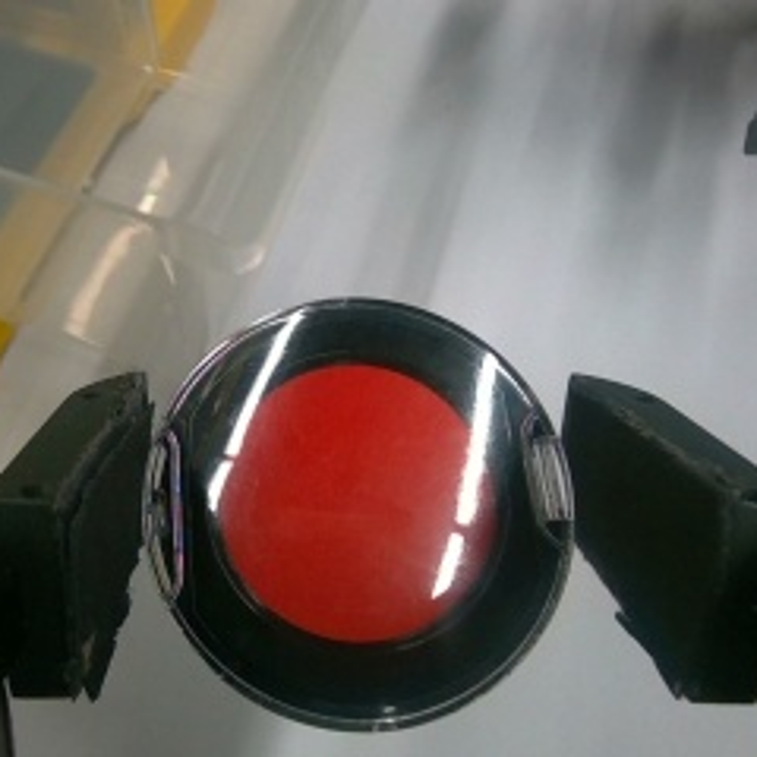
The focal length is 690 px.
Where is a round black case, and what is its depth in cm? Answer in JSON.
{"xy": [361, 512], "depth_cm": 8.3}
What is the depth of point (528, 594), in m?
0.080
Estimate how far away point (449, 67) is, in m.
0.297
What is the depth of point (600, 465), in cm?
8.8
